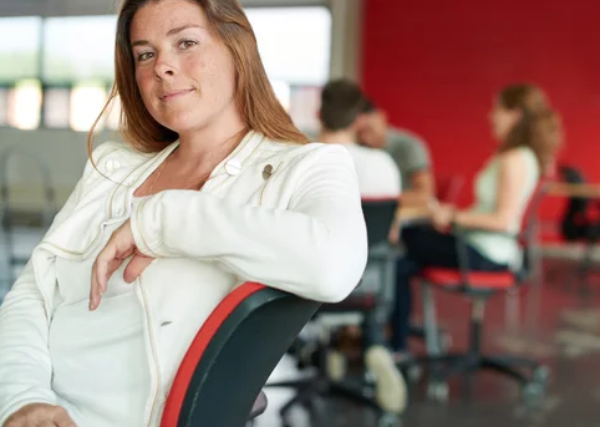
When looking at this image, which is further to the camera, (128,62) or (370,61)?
(370,61)

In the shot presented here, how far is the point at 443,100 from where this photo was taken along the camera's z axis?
9.93 metres

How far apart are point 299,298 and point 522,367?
358 centimetres

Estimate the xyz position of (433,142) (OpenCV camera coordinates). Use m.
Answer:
(1.52, -0.80, 9.98)

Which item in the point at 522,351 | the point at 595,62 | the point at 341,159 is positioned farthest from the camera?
the point at 595,62

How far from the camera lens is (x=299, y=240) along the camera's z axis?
44.7 inches

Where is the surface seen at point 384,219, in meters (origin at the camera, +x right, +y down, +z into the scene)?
(0.33, 0.02, 3.44)

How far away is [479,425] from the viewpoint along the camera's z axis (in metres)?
3.53

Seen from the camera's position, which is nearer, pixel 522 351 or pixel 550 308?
pixel 522 351

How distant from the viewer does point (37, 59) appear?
2.84m

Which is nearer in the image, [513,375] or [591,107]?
[513,375]

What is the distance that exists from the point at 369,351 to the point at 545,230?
6435 mm

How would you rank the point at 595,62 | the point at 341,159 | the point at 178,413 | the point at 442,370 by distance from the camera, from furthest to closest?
the point at 595,62, the point at 442,370, the point at 341,159, the point at 178,413

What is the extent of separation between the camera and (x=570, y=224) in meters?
7.90

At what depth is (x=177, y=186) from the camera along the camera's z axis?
1427mm

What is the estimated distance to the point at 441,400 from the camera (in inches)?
152

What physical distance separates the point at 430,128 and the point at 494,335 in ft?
16.5

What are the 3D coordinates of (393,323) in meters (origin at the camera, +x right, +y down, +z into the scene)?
(0.48, 0.56, 4.51)

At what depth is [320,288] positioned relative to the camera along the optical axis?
1.13m

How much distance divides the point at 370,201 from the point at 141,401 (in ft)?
7.15

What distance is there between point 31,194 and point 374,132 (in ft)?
7.35

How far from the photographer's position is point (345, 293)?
46.2 inches

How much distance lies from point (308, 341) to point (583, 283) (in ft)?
13.6
